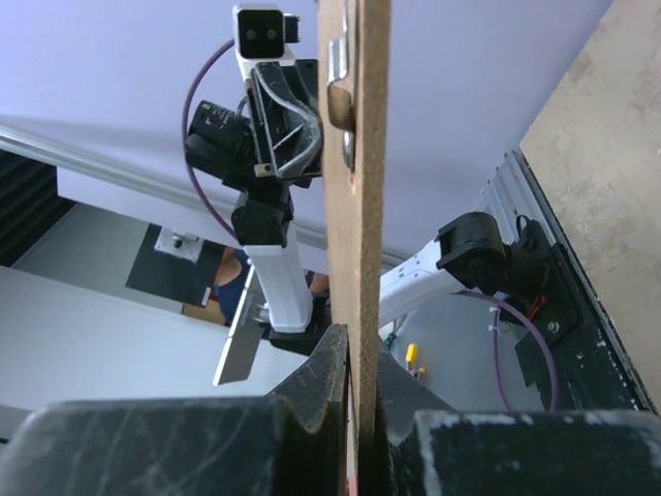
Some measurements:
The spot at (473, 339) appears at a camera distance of 71.0 centimeters.
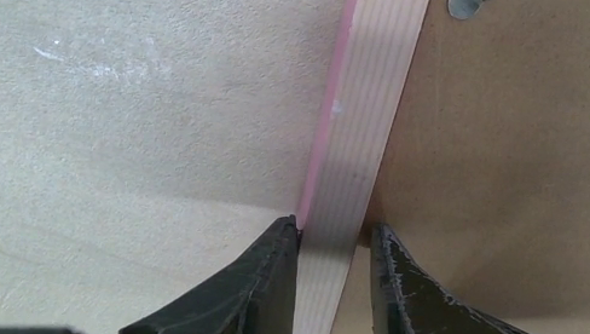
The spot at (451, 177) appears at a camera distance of 14.8 centimeters.
